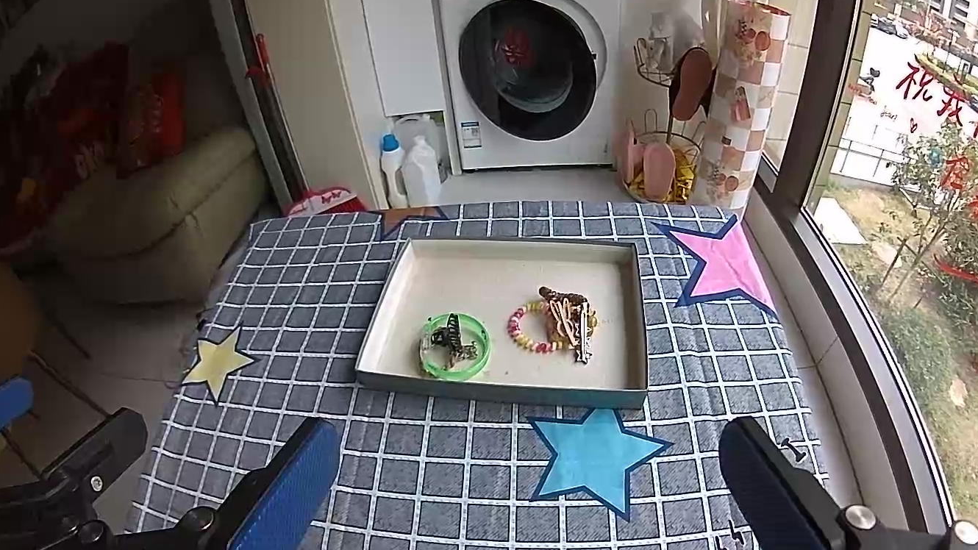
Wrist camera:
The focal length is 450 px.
> Between the patterned roll at (745, 101) and the washer at (533, 64), which is at greater depth?
the washer
> Can you estimate how wide the shallow grey tray at (498, 385) actually is? Report lengths in millimeters.
~304 mm
